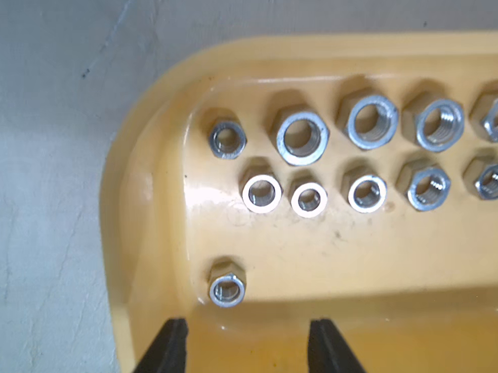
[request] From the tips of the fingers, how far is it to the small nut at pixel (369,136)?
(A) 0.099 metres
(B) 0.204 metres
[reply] (A) 0.099 metres
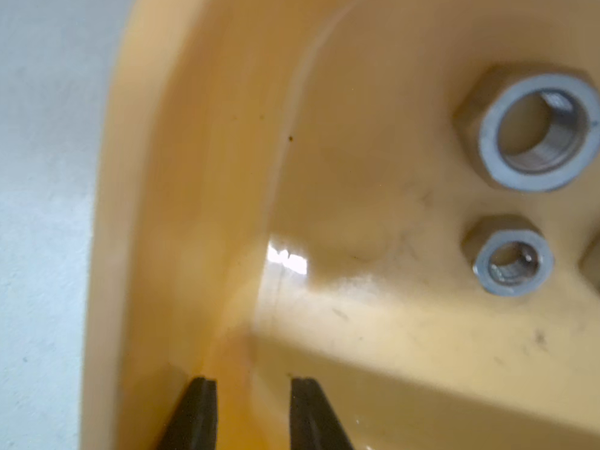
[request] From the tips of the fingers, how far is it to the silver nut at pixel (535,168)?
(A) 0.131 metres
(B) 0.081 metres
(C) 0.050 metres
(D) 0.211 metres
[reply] (B) 0.081 metres
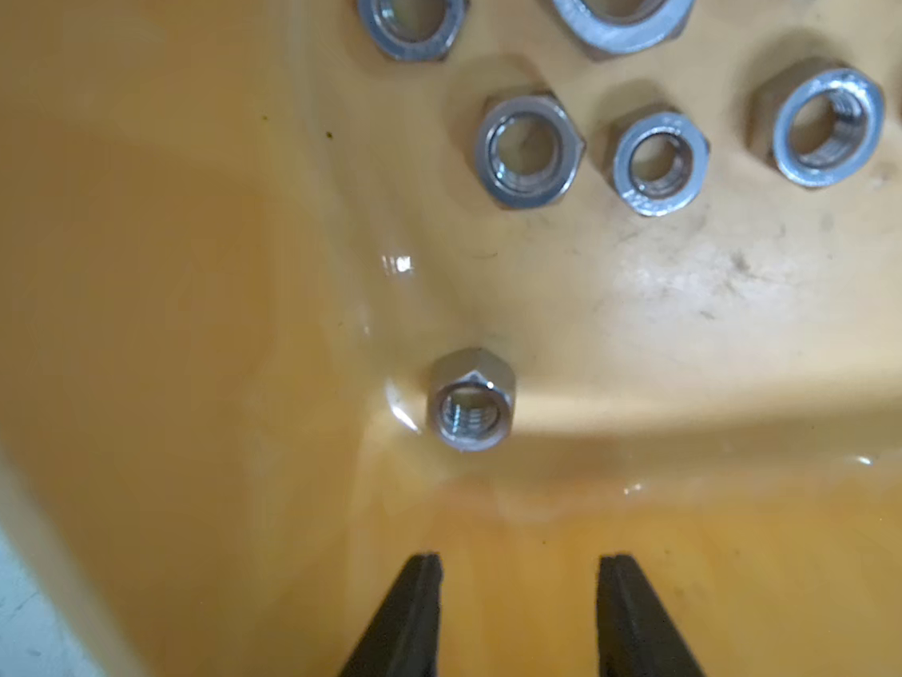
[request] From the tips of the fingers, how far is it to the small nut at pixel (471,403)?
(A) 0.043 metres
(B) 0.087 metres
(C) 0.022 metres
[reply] (A) 0.043 metres
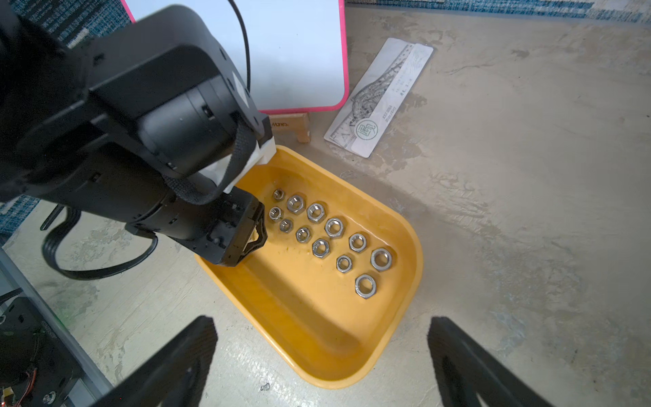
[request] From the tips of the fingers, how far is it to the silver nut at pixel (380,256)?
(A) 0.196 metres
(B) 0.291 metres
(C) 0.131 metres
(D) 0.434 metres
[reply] (A) 0.196 metres
